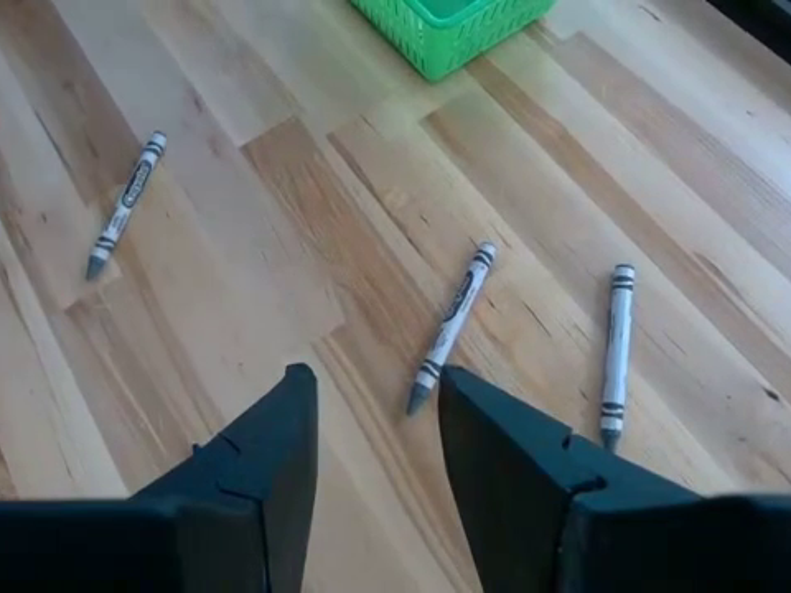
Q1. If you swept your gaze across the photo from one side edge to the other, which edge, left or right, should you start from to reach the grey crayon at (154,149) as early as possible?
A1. left

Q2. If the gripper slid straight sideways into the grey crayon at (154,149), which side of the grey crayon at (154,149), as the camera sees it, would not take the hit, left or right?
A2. left

